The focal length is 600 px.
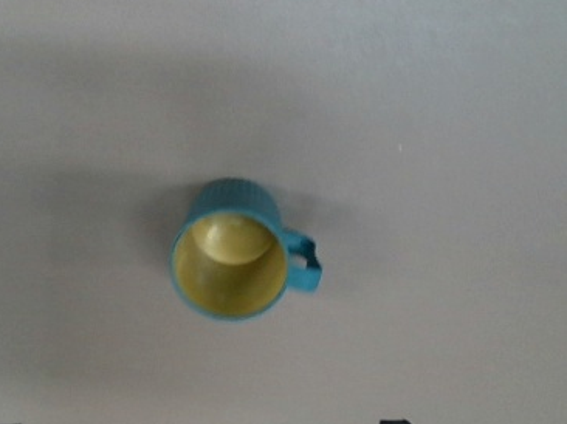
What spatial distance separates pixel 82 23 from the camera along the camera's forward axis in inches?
17.36

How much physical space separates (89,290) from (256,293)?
0.522 ft

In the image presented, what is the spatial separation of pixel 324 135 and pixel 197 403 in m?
0.266

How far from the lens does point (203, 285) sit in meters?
0.453

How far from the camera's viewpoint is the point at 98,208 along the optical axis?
483 mm

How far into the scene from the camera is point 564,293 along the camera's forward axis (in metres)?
0.515

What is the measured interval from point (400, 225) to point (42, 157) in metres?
0.294

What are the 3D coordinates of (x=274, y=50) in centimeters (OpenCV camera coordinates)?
(-0.7, -12.1, 45.1)

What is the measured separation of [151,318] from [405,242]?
22.4 centimetres

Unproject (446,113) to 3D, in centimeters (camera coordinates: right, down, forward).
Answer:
(12.4, -7.5, 46.8)

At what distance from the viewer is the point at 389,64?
45.6cm

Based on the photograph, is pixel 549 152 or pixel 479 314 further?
pixel 479 314

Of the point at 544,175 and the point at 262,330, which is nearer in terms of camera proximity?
the point at 544,175

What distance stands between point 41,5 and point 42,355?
0.298 m

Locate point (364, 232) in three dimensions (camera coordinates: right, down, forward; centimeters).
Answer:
(6.6, 1.7, 49.5)

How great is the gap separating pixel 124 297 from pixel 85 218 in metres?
0.076

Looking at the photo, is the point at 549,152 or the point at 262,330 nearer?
the point at 549,152

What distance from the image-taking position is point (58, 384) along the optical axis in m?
0.530

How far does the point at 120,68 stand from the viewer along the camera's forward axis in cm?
45.1

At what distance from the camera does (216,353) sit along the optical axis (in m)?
0.524

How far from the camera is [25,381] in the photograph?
1.733 feet
